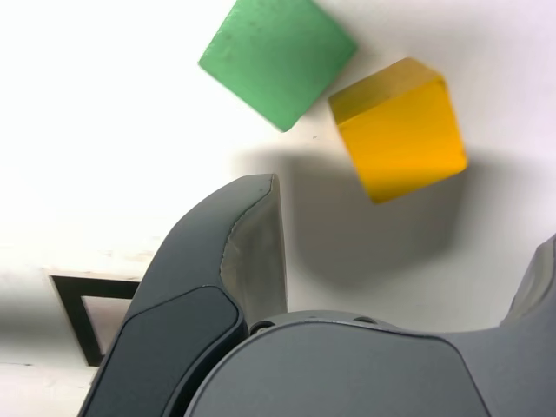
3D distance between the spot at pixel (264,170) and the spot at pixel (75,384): 28 cm
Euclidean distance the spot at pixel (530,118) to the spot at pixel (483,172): 3 cm
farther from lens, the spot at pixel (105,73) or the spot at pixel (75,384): The spot at pixel (75,384)
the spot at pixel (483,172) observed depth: 18 cm
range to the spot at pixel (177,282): 8 cm
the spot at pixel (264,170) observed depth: 18 cm
